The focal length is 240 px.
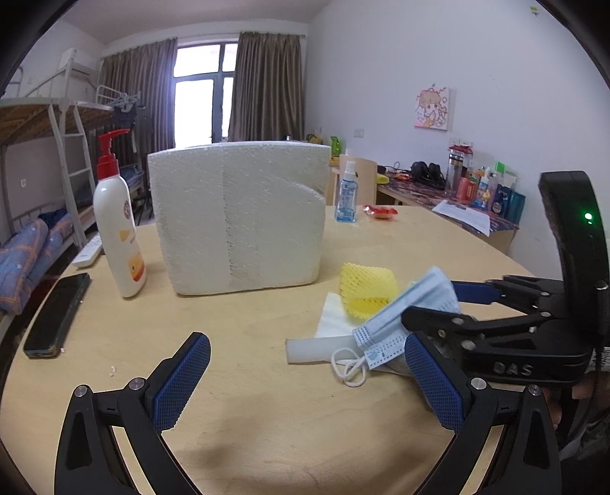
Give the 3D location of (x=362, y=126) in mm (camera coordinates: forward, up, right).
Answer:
(1853, 1275, 513)

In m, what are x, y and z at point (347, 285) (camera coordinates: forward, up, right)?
(0.248, -0.022, 0.043)

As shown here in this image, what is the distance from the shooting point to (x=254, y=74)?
8.380 feet

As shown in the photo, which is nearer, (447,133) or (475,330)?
(475,330)

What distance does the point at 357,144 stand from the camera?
6.561 feet

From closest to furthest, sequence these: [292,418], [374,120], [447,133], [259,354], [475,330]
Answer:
[475,330]
[292,418]
[259,354]
[447,133]
[374,120]

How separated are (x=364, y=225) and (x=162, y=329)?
0.41 m

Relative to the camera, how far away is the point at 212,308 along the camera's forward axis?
23.7 cm

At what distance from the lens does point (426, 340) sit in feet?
0.31

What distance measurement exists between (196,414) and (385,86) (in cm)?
214.8

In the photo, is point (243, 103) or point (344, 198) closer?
point (344, 198)

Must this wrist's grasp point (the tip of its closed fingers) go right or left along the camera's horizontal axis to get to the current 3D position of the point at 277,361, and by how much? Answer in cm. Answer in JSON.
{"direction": "left", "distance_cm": 2.5}

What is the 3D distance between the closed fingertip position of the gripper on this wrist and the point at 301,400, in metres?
0.07

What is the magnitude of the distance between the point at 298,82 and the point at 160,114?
7.069 feet

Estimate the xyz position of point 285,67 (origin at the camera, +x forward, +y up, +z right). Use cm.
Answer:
(263.5, 301.7, -33.2)

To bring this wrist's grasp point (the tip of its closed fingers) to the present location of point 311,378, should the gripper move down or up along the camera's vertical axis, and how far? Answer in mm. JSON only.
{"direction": "down", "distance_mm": 57}

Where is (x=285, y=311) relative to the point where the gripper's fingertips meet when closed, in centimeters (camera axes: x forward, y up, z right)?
(11.2, -1.4, -2.2)

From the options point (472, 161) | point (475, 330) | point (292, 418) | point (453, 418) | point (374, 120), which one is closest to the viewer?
point (453, 418)

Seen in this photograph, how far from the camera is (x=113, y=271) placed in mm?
208

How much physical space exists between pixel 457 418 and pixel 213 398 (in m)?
0.16

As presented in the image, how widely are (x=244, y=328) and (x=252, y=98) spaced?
143.98 inches

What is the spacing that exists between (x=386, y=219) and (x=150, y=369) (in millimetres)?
536

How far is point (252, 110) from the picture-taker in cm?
285.4

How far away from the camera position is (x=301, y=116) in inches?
122.69

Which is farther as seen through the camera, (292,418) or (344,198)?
(344,198)

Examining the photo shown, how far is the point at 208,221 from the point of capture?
0.684 ft

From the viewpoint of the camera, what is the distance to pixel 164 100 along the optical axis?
2333 millimetres
